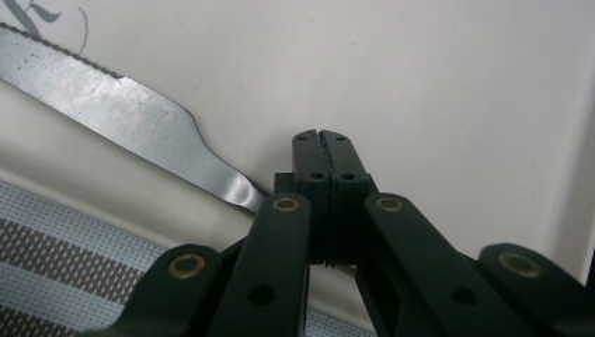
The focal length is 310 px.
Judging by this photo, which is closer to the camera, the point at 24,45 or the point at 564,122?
the point at 24,45

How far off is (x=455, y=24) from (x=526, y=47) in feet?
0.123

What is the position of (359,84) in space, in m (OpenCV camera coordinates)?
(0.024, -0.032, 0.117)

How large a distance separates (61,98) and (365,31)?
10.9 centimetres

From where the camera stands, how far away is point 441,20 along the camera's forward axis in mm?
129

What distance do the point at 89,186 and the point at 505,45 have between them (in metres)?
0.172

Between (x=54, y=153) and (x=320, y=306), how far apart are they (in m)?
0.097

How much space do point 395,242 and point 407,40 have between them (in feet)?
0.314

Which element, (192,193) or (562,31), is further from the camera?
(562,31)

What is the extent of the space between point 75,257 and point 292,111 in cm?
8.5

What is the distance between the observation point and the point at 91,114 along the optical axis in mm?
96

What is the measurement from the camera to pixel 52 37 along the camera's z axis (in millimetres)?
96

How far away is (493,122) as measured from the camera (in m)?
0.128

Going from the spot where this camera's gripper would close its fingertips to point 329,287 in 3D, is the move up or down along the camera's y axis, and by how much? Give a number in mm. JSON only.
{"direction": "down", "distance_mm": 45}

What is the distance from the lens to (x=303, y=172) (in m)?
0.083

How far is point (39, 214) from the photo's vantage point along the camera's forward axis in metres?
0.094

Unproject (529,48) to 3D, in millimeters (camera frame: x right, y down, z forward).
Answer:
(105, -55, 137)

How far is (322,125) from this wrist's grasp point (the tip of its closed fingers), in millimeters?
13

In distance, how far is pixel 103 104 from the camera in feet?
0.319

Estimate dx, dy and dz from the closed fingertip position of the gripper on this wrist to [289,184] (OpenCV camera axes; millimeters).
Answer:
(-7, 9, -20)

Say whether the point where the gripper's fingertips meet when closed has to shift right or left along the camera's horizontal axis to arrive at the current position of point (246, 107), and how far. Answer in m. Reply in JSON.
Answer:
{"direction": "left", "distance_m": 0.023}

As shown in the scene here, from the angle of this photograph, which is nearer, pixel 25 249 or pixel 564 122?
pixel 25 249

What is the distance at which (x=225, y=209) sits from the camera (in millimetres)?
102

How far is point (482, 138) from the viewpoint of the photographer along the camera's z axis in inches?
4.96

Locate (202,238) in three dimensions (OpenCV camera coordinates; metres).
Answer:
(-0.030, 0.022, 0.097)
